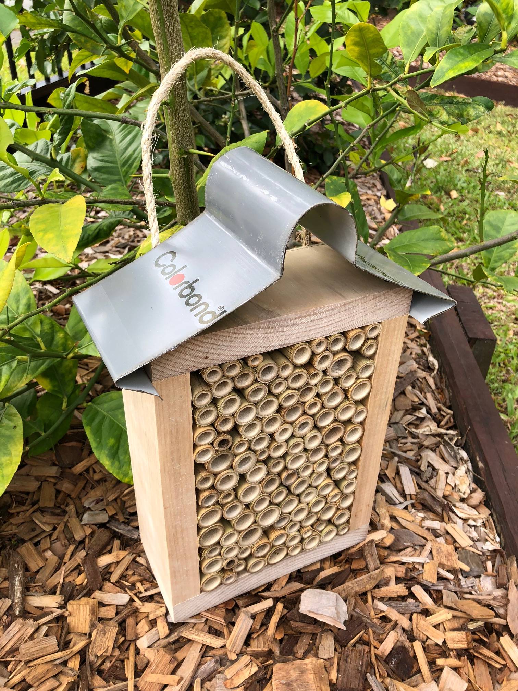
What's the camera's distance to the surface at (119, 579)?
0.76 meters

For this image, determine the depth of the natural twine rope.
0.59 meters

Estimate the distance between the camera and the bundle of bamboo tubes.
0.66 meters

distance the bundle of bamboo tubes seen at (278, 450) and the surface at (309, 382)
0.06 meters

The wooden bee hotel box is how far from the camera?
0.62 meters

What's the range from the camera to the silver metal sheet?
0.56 meters

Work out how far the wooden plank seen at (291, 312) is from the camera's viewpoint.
0.59 meters

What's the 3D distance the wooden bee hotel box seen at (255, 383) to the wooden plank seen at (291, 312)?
0.06 meters

